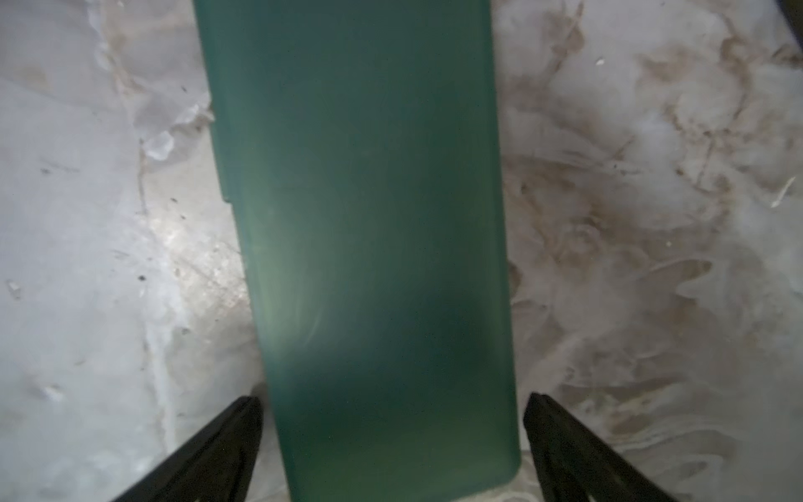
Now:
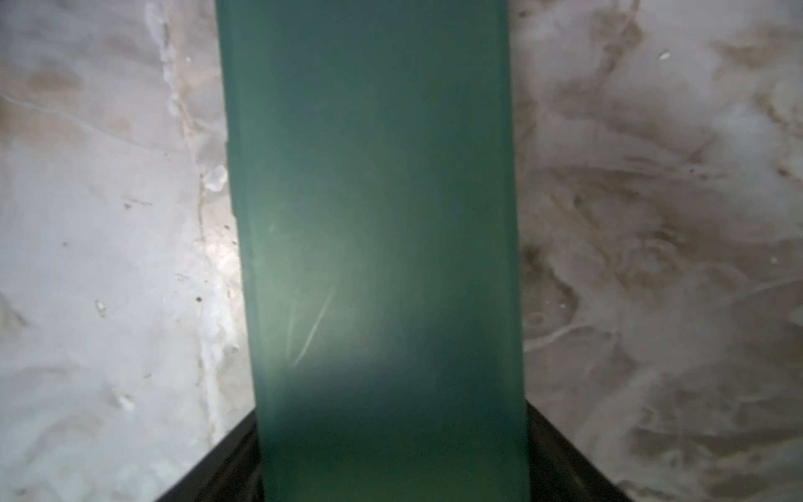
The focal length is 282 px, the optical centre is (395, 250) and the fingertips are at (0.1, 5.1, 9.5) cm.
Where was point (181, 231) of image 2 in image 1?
[118, 202]
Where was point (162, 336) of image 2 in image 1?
[98, 319]
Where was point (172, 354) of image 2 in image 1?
[110, 338]
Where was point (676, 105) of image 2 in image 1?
[606, 108]
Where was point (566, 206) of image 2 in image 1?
[515, 192]
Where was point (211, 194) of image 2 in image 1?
[154, 163]
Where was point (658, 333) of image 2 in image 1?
[582, 305]
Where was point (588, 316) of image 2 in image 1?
[528, 290]
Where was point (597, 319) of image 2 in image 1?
[535, 293]
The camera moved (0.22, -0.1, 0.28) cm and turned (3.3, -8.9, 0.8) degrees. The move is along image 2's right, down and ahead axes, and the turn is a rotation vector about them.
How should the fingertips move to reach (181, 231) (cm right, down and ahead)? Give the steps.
Match in image 1: (118, 202)
Lens distortion: small
With the camera's turn undone = (118, 202) rotated by (-3.3, 8.9, -0.8) degrees = (194, 227)
Disparity in x = 194 - 181 = 13 px
Pixels from centre = 194 - 395 = -201 px
Depth = (focal length × move right - pixels from centre × move ahead) / disparity = (282 × 0.22 - (-201) × 0.28) / 13 = (62.04 - (-56.28)) / 13 = 118.32 / 13 = 9.1 cm
Right of the camera = (x - centre x) × depth / focal length = (181 - 395) × 9.1 / 282 = -6.9 cm
Down from the camera = (y - centre y) × depth / focal length = (231 - 250) × 9.1 / 282 = -0.6 cm
From the fingertips = (right, down, depth) - fingertips = (-6.9, -0.6, 9.1) - (0.1, 5.1, 9.5) = (-7.0, -5.7, -0.4) cm
Is that point where the fingertips would close? no
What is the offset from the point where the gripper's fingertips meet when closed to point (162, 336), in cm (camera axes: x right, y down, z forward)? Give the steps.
Match in image 1: (98, 319)
Lens distortion: small
With the camera's turn undone = (98, 319) rotated by (-3.3, 8.9, -0.8) degrees = (175, 330)
Disparity in x = 175 - 162 = 13 px
Pixels from centre = 175 - 395 = -220 px
Depth = (focal length × move right - pixels from centre × move ahead) / disparity = (282 × 0.22 - (-220) × 0.28) / 13 = (62.04 - (-61.6)) / 13 = 123.64 / 13 = 9.5 cm
Right of the camera ≈ -7.9 cm
Down from the camera ≈ 2.7 cm
From the fingertips = (right, down, depth) - fingertips = (-7.9, 2.7, 9.5) - (0.1, 5.1, 9.5) = (-8.0, -2.4, 0.0) cm
Is that point where the fingertips would close? no
